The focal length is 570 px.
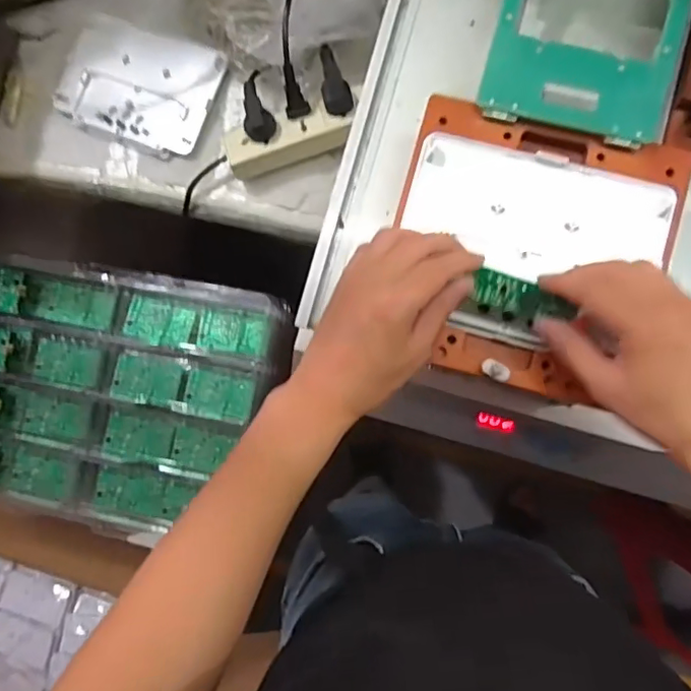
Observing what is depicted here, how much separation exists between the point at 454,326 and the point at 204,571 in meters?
0.24

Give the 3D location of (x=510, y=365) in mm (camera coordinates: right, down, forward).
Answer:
(123, 15, 426)

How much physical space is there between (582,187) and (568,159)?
2.4cm

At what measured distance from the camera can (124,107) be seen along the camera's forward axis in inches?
26.37

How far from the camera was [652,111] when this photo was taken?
407 mm

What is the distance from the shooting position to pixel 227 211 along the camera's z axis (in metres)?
0.67

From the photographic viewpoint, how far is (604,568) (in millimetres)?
1342

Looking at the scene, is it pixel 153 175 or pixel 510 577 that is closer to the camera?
pixel 510 577

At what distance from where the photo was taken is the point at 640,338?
330mm

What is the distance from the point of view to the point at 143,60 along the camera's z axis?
0.67 meters

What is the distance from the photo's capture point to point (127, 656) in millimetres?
301

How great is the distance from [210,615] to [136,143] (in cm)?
55.6

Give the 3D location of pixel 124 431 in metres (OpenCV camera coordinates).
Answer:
(-0.320, 0.124, 0.818)

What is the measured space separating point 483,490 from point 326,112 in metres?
0.98

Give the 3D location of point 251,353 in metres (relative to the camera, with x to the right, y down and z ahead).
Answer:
(-0.134, 0.011, 0.805)

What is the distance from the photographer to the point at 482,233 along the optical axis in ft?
1.40

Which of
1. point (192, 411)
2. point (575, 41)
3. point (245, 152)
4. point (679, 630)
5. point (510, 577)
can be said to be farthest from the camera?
point (679, 630)

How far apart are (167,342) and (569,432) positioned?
568mm

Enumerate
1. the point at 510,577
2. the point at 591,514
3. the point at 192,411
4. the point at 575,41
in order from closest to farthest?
the point at 510,577, the point at 575,41, the point at 192,411, the point at 591,514

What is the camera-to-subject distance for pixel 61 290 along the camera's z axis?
832 millimetres

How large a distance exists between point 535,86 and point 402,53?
0.480 feet

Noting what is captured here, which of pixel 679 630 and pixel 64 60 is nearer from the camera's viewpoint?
pixel 64 60

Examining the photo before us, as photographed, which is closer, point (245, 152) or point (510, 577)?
point (510, 577)
